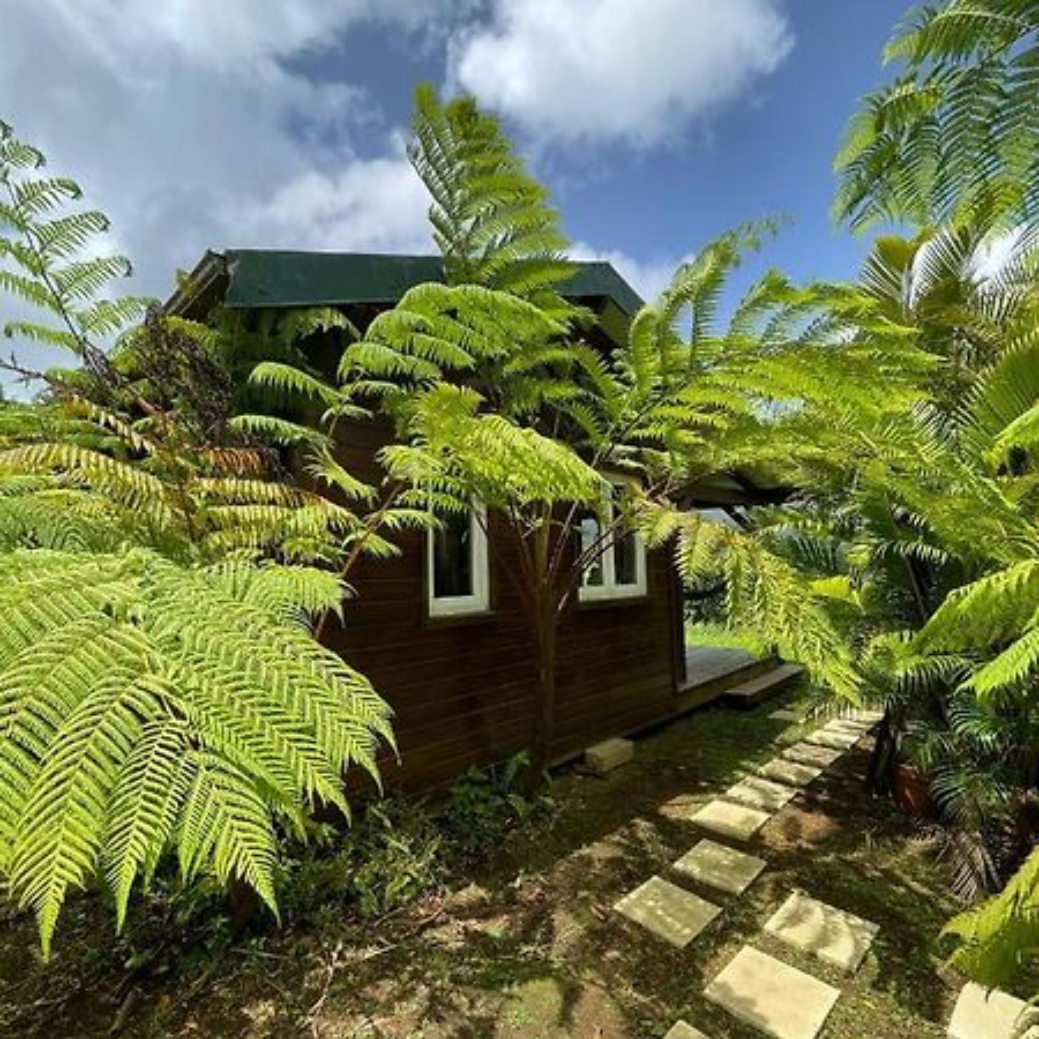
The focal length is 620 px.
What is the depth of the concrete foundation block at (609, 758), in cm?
479.9
